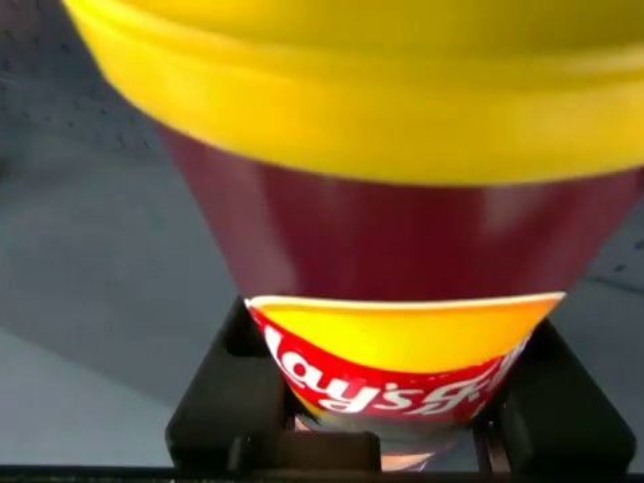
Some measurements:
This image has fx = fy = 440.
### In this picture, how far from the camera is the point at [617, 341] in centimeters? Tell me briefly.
Around 22.8 cm.

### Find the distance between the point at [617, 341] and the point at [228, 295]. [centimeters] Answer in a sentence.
It comes to 21.7 cm.

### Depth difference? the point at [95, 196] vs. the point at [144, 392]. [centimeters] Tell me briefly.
Around 9.1 cm deeper.

